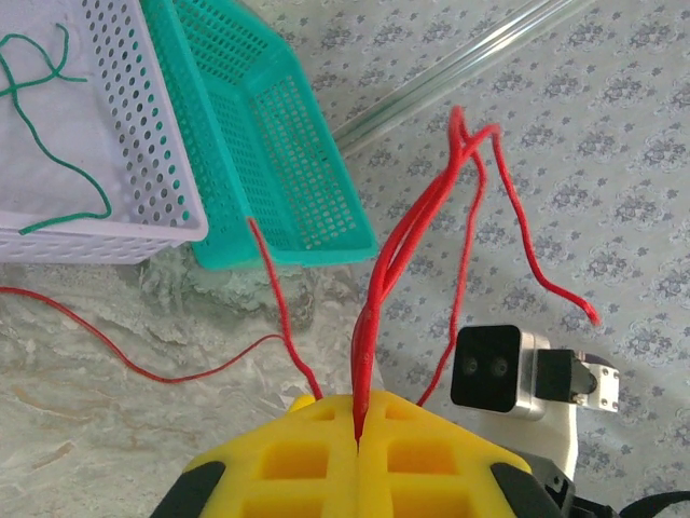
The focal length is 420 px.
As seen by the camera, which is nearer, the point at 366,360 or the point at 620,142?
the point at 366,360

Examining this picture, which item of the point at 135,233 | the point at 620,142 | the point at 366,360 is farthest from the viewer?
the point at 620,142

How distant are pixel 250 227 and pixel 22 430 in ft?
0.659

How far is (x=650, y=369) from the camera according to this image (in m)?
0.550

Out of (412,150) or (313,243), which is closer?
(313,243)

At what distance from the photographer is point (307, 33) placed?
62.7 centimetres

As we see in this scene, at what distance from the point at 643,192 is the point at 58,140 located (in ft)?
2.293

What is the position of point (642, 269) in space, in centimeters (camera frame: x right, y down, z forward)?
(40.0, 1.3, 57.4)

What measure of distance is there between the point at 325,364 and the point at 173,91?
358mm

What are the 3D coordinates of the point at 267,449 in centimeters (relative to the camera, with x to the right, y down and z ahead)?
(-1.4, 3.1, 6.9)

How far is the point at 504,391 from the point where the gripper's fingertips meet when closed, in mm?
123

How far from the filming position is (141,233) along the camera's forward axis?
0.937 feet

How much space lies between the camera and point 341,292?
663 mm

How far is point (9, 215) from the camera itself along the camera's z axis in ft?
0.714

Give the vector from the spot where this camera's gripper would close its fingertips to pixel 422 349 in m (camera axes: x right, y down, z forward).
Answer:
(0.120, 0.116, 0.622)

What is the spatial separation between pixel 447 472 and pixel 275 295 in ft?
1.504

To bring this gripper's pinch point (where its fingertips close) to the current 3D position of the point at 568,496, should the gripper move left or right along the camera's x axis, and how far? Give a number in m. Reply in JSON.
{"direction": "right", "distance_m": 0.077}

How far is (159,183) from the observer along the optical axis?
14.23 inches

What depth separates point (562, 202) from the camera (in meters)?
0.642

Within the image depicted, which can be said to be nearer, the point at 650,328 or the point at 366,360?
the point at 366,360

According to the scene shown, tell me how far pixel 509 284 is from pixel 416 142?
312mm

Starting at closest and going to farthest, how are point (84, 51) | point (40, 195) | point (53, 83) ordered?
point (40, 195)
point (53, 83)
point (84, 51)

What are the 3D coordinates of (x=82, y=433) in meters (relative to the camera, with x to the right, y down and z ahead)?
(-0.178, 0.116, 0.279)

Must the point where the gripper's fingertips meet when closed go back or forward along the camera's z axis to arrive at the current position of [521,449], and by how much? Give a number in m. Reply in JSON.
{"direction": "forward", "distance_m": 0.097}

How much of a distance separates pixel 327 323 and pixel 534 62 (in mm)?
548

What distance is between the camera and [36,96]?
0.351 metres

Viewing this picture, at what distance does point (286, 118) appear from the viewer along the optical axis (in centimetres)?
62.1
